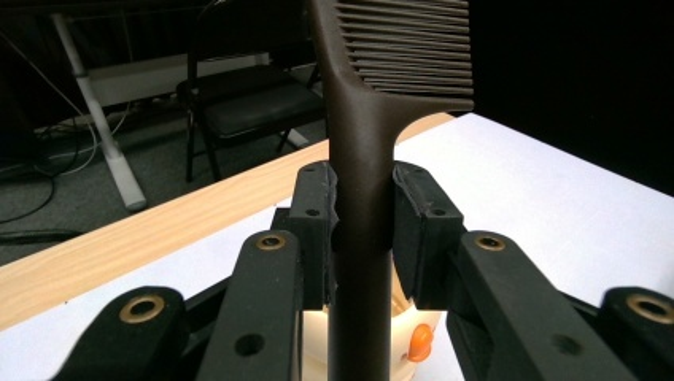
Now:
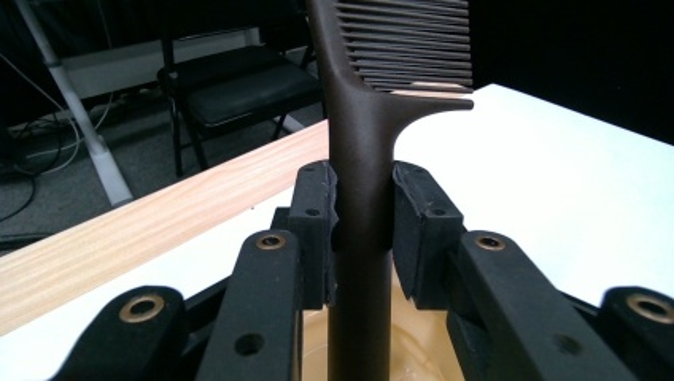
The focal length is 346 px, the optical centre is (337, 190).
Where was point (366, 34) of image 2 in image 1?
moved
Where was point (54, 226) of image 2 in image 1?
[71, 223]
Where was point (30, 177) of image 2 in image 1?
[50, 177]
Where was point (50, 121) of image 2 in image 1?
[68, 125]
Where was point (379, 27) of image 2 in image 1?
moved
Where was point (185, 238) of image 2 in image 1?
[221, 225]
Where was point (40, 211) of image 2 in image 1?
[58, 210]
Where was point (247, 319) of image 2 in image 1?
on the gripper
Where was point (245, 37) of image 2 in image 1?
[256, 57]
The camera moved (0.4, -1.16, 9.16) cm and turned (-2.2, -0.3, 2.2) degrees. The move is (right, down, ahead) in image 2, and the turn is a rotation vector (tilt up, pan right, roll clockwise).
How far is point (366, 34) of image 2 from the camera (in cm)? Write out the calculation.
Same point in image 1: it moved, so can't triangulate
Depth ≈ 10.3 cm
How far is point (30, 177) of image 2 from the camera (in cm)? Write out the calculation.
Same point in image 1: (50, 177)
Lens distortion: small
With the camera's turn undone = (50, 177) rotated by (2.2, 0.3, -2.2) degrees = (52, 175)
Shift in x = 52 - 30 = 22 px
Pixels from centre = 52 - 337 = -285 px
Depth = (focal length * move right - pixels from centre * move ahead) / shift = (346 * 0.4 - (-285) * 9.16) / 22 = (138.4 - (-2610.6)) / 22 = 2749 / 22 = 125.0 cm
